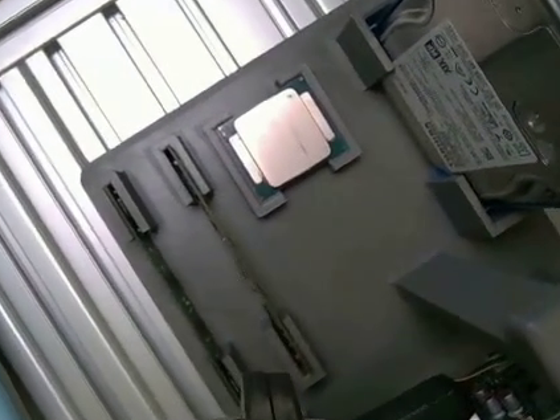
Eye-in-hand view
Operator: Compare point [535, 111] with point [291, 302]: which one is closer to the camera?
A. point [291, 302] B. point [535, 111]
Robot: B
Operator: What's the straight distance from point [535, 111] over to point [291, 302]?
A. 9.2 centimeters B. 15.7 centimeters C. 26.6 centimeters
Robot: B
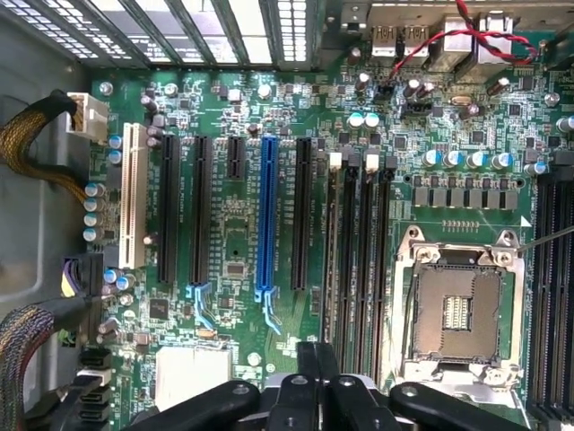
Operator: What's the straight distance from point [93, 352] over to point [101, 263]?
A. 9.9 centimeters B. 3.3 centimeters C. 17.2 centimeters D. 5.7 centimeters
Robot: D
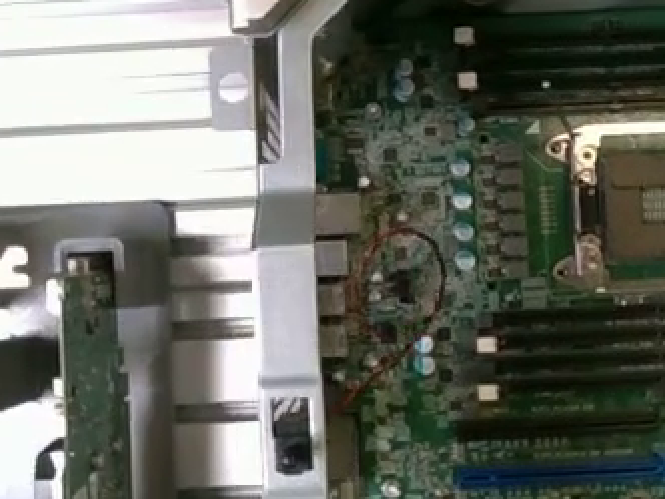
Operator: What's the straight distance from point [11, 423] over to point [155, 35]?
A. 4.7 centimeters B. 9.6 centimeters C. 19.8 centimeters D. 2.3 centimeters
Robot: C
